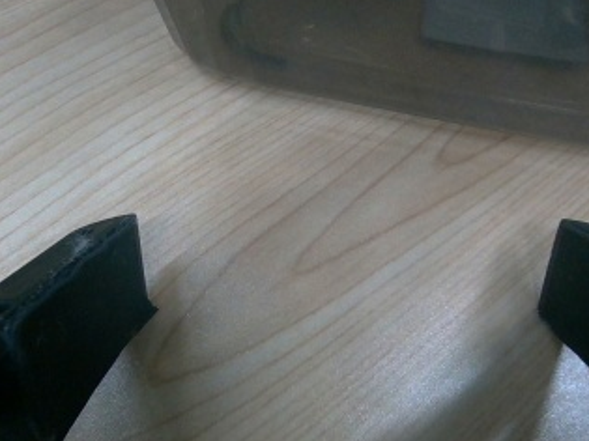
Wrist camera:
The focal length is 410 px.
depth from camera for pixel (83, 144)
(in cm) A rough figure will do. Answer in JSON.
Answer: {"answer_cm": 12}
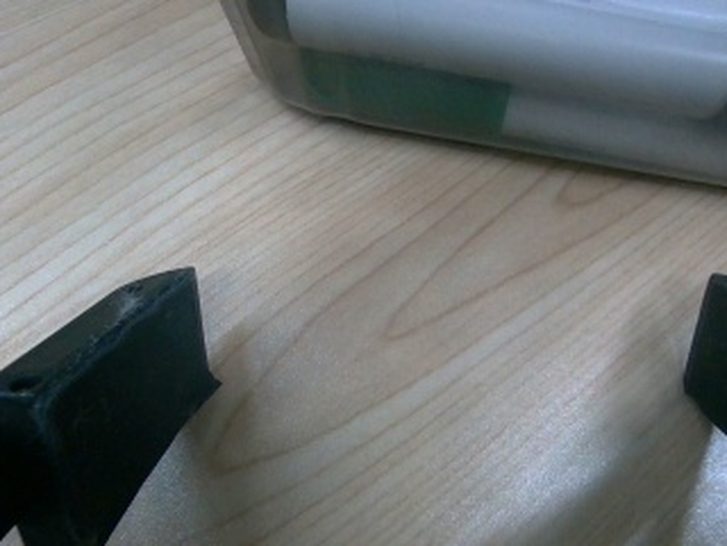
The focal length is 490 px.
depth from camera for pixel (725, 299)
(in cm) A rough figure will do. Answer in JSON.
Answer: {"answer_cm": 7}
